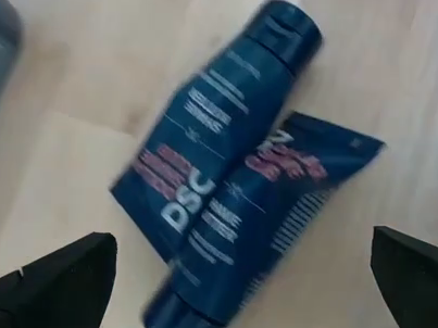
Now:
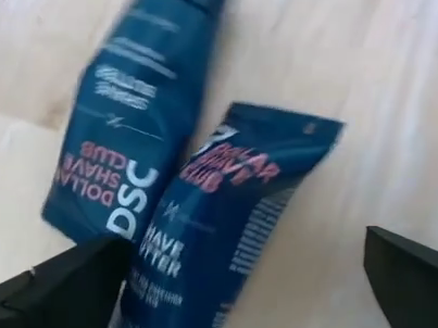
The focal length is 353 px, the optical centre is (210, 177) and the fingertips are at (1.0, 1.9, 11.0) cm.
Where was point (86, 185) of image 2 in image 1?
[154, 177]
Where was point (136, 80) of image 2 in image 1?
[217, 108]
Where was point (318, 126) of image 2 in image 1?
[363, 142]
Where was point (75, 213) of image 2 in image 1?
[140, 197]
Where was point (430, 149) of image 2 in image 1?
out of view
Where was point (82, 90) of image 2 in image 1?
[173, 103]
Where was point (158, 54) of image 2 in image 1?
[239, 92]
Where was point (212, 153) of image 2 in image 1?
[272, 150]
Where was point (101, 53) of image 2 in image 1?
[196, 78]
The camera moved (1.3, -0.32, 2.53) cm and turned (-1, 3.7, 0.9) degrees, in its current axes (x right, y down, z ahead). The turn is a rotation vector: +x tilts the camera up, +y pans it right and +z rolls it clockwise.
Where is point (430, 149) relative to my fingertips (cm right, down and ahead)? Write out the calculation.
Match in image 1: out of view, so can't triangulate
Depth ≈ 11.8 cm
Right of the camera = (x - centre x) * depth / focal length = (430 - 210) * 11.8 / 353 = 7.4 cm
Down from the camera = (y - centre y) * depth / focal length = (149 - 177) * 11.8 / 353 = -0.9 cm
Offset = (right, down, depth) - fingertips = (7.4, -0.9, 11.8) - (1.0, 1.9, 11.0) = (6.4, -2.8, 0.8) cm
Between the fingers? no
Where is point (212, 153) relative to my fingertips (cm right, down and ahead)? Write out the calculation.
Match in image 1: (272, 150)
Lens distortion: small
Corrected for the turn = (272, 150) rotated by (1, -3.7, -0.9) degrees = (248, 143)
Parallax in x = 248 - 212 = 36 px
Pixels from centre = 248 - 210 = 38 px
Depth = (focal length * move right - pixels from centre * move ahead) / parallax = (353 * 1.3 - 38 * 2.53) / 36 = (458.9 - 96.14) / 36 = 362.76 / 36 = 10.1 cm
Right of the camera = (x - centre x) * depth / focal length = (212 - 210) * 10.1 / 353 = 0.1 cm
Down from the camera = (y - centre y) * depth / focal length = (153 - 177) * 10.1 / 353 = -0.7 cm
Offset = (right, down, depth) - fingertips = (0.1, -0.7, 10.1) - (1.0, 1.9, 11.0) = (-0.9, -2.6, -0.9) cm
Between the fingers? no
